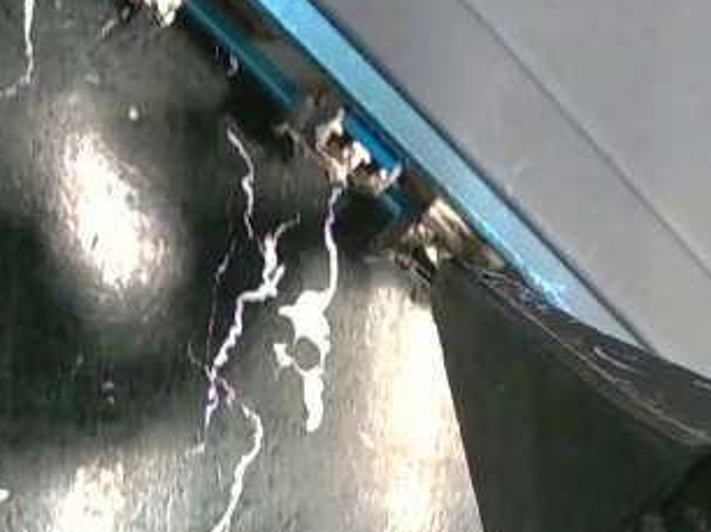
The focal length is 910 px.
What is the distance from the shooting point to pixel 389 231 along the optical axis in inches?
6.70

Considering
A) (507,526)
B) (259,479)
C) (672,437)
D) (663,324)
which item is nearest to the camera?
(672,437)

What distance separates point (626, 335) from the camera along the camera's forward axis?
5.91 inches

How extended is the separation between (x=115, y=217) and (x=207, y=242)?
0.018 metres

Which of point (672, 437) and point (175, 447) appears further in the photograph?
point (175, 447)

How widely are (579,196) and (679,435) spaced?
0.061 metres

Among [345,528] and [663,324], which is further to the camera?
[345,528]

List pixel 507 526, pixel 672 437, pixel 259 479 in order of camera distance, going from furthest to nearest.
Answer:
pixel 259 479 > pixel 507 526 > pixel 672 437

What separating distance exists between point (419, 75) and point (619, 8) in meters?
0.035

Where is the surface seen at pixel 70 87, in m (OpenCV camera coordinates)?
(-0.048, -0.030, 0.147)

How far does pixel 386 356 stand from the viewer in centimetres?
18.3

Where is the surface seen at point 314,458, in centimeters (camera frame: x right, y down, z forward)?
(-0.8, 3.7, 18.0)

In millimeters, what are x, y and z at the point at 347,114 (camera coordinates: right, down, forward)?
(-1, -22, 131)

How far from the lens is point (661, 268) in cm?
15.0

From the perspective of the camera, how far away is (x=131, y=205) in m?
0.155

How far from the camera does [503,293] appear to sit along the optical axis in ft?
0.430

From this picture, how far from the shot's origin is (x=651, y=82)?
143 mm

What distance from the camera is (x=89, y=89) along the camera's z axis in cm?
14.9

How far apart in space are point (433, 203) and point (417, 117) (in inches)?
1.12

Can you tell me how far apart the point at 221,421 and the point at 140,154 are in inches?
2.05

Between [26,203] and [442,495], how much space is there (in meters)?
0.103

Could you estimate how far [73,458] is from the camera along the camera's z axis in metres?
0.159

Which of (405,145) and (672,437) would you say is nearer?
(672,437)
